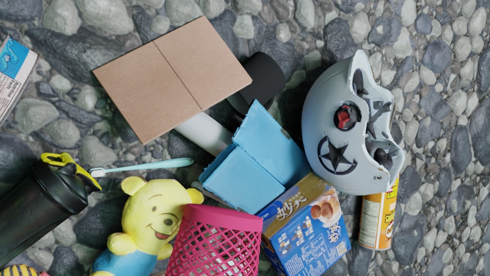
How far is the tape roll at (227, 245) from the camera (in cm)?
84.4
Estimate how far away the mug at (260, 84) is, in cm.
79.5
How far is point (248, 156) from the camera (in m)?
0.780
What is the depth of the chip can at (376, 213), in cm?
100.6
